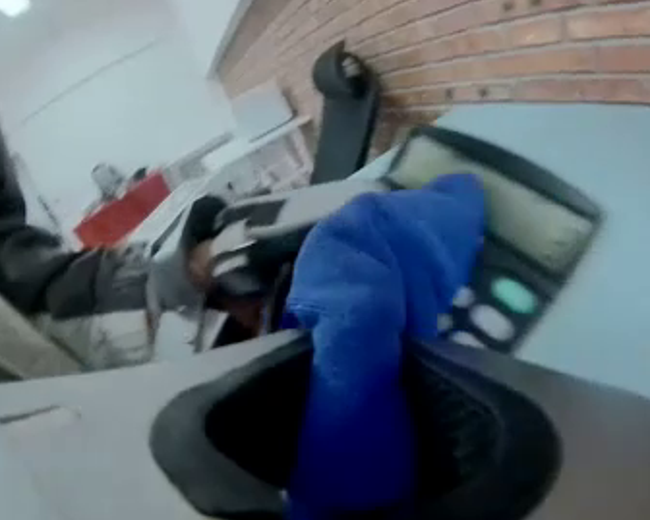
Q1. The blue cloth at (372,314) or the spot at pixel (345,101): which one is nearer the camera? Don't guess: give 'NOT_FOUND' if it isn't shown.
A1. The blue cloth at (372,314)

